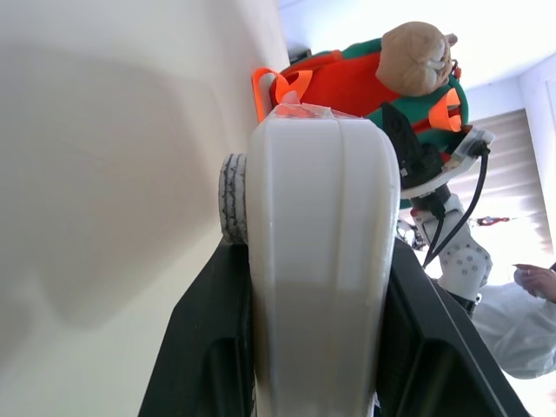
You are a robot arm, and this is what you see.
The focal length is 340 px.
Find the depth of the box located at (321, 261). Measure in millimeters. Depth: 59 millimeters.
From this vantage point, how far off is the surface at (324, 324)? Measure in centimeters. The depth is 6.1 centimeters.
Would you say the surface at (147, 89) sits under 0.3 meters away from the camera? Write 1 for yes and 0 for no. 1
